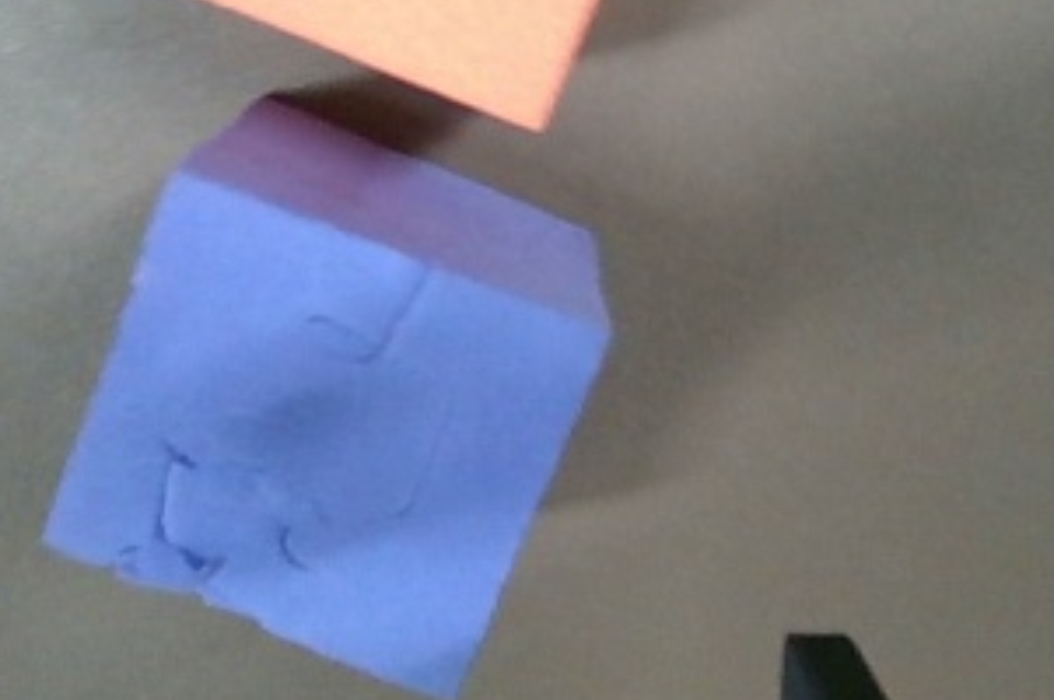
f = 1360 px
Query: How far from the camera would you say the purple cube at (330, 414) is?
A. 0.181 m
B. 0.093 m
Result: A
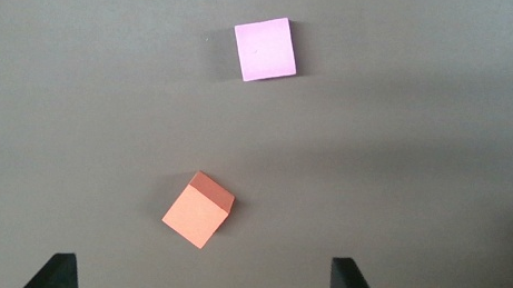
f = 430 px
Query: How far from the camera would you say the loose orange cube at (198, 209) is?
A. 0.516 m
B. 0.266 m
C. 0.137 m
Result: A
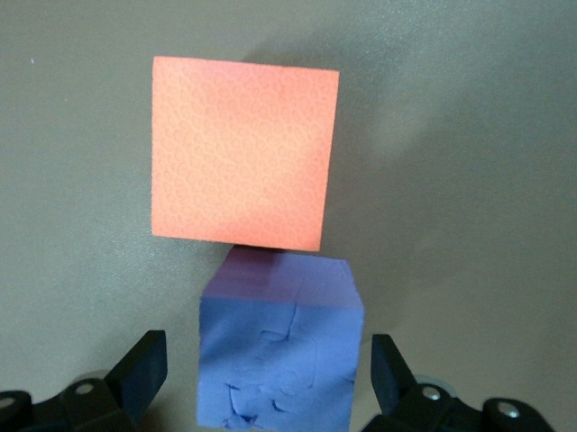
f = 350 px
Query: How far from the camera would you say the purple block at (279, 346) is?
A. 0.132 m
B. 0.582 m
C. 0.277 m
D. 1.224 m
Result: A
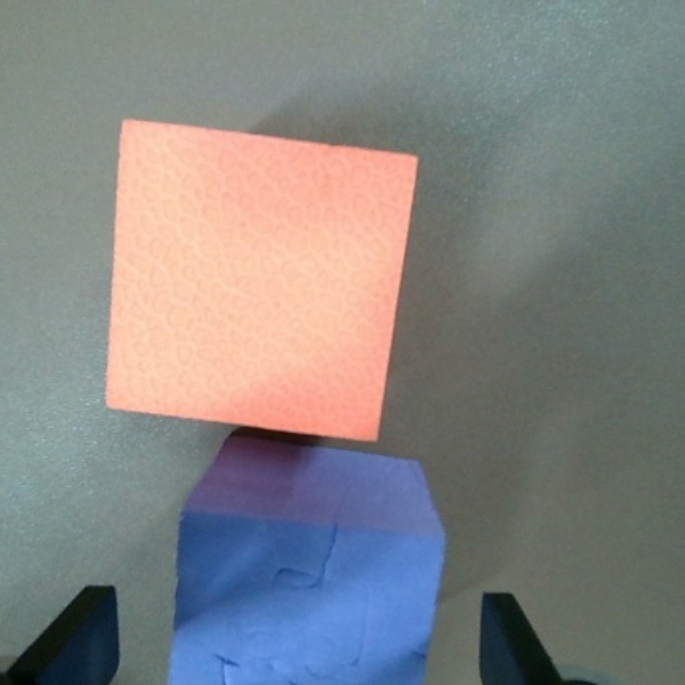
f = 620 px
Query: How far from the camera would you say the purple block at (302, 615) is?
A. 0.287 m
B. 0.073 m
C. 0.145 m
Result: C
